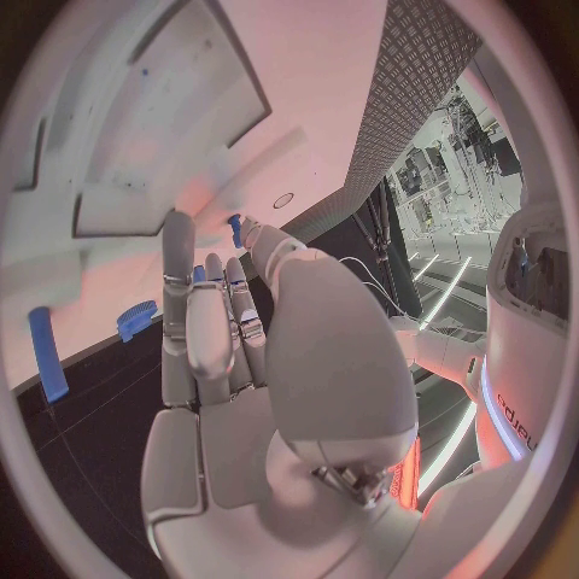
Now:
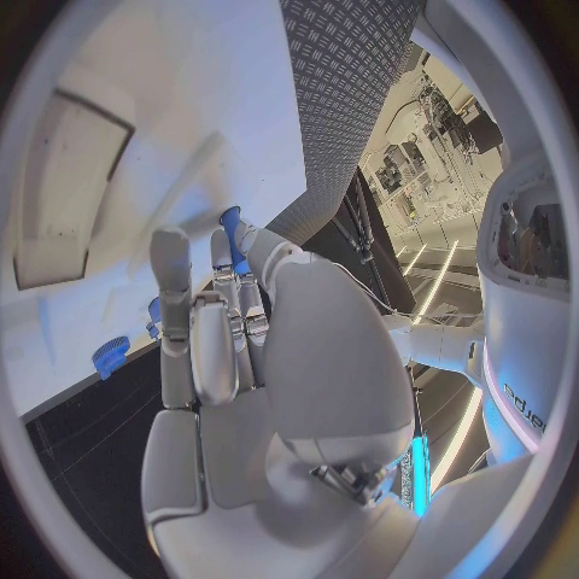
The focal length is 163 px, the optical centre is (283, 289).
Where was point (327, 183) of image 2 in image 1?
[360, 182]
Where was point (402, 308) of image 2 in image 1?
[410, 312]
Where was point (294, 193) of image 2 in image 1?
[333, 187]
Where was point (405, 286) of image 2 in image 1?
[414, 292]
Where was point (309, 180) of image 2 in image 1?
[348, 176]
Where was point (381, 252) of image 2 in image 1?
[395, 254]
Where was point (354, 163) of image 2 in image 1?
[388, 165]
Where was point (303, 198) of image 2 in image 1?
[337, 192]
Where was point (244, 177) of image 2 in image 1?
[303, 169]
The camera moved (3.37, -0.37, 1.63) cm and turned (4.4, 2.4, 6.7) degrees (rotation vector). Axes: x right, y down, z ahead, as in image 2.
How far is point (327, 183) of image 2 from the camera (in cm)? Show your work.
Same point in image 1: (360, 182)
Lens distortion: too large to triangulate
Depth by eye ~ 25.0 cm
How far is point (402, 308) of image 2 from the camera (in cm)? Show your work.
Same point in image 1: (410, 312)
Lens distortion: too large to triangulate
Depth by eye ~ 131.2 cm
